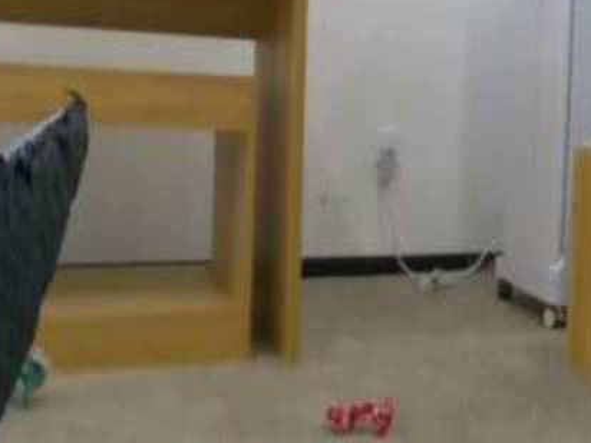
nearer of the spot at pixel <446, 367> and the spot at pixel <154, 237>: the spot at pixel <446, 367>
camera range to the spot at pixel <260, 111>: 1.7 m
camera-to-spot at pixel <333, 386> distance: 1.5 m
more distant of the spot at pixel <125, 435> / the spot at pixel <263, 134>: the spot at pixel <263, 134>
lens-to-spot at pixel <439, 433> distance: 1.3 m
measured distance the spot at pixel <154, 237> to the spot at pixel <125, 435>: 0.9 m
Euclidean the spot at pixel <263, 134>–the spot at pixel <439, 433>: 0.7 m
